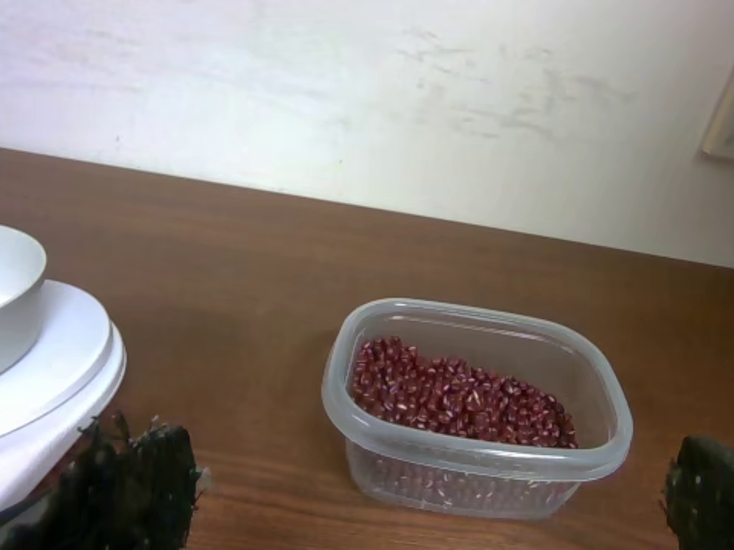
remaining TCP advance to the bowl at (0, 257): 7.5 in
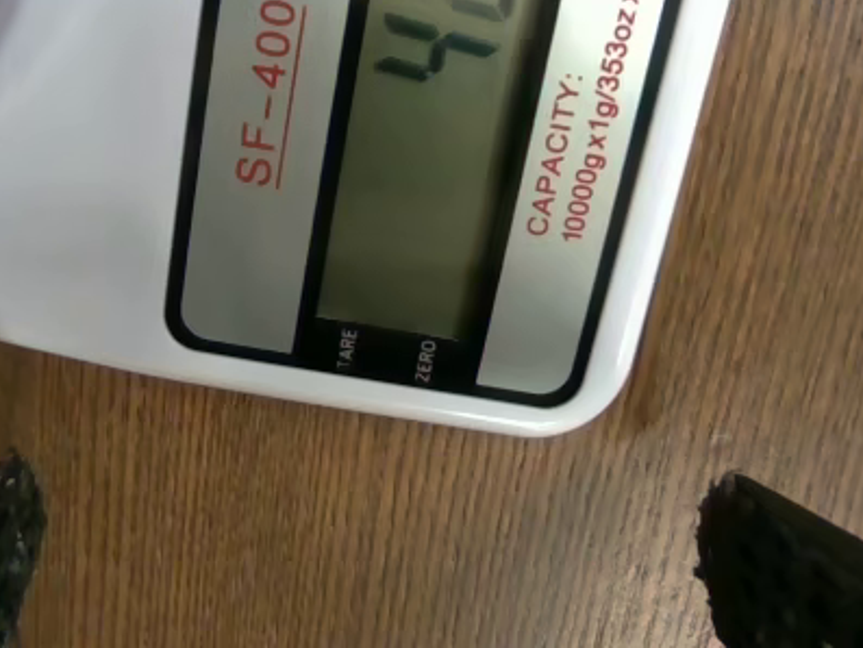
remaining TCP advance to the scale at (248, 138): 0.6 in
